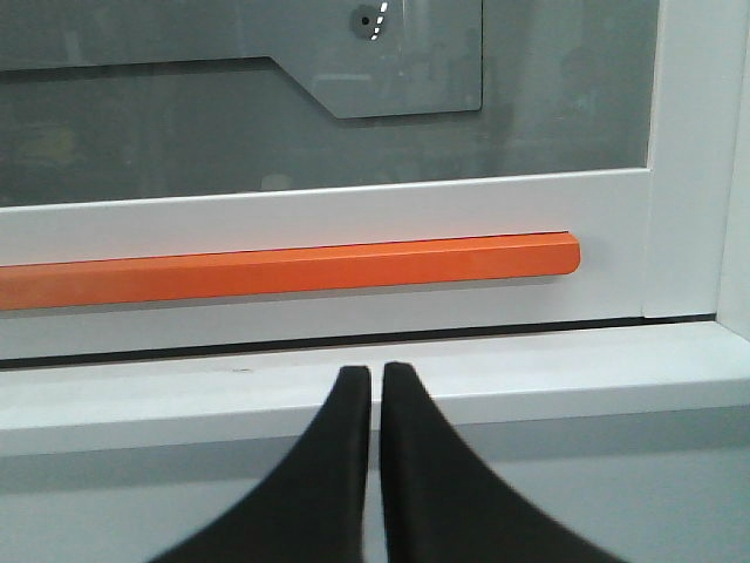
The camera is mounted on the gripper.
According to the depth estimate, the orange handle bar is 14.4in from the camera.
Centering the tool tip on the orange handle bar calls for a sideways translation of 1.9in to the left.
